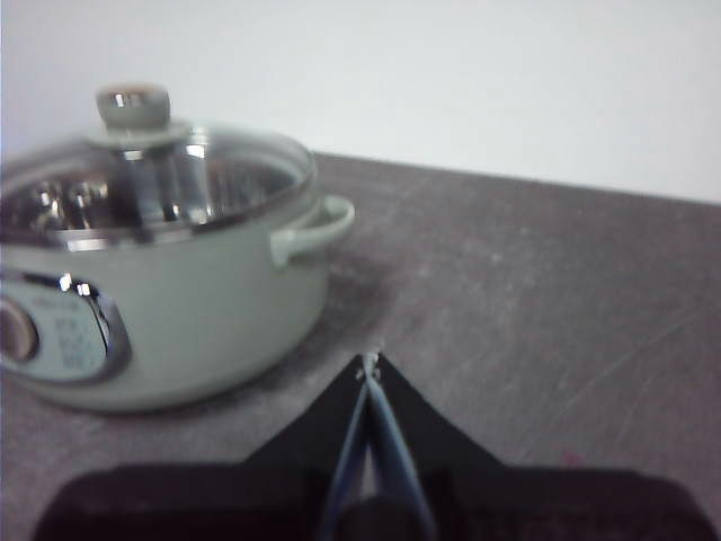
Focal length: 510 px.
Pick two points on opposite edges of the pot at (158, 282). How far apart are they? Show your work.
Actual size ≈ 19.5 cm
Edge pixels: (177, 118), (177, 404)
Size in pixels = 404 - 118 = 286 px
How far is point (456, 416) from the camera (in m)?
0.342
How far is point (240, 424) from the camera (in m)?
0.334
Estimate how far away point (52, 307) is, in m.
0.272
